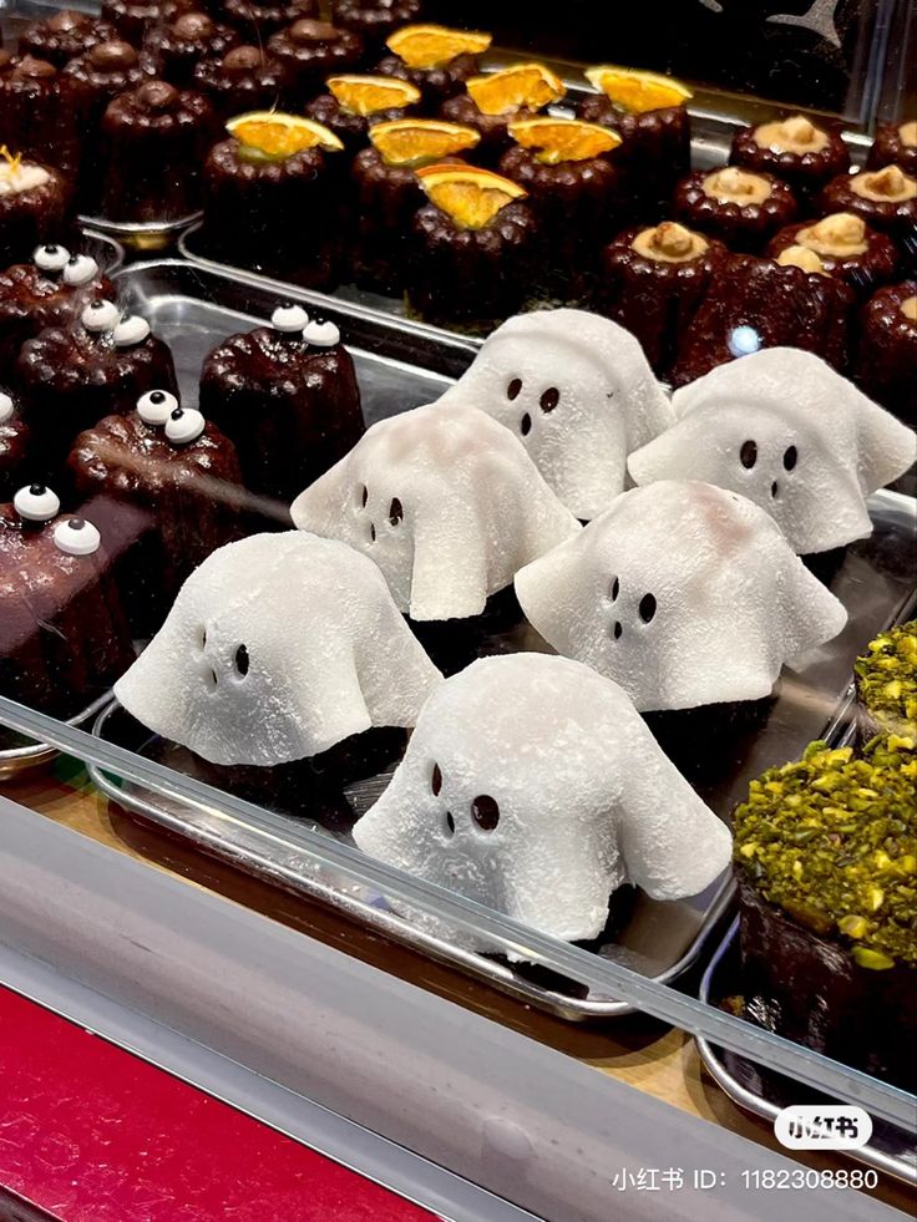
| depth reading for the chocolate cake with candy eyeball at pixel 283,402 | 741 mm. |
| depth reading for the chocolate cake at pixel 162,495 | 694 mm. |
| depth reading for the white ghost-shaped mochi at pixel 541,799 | 576 mm. |
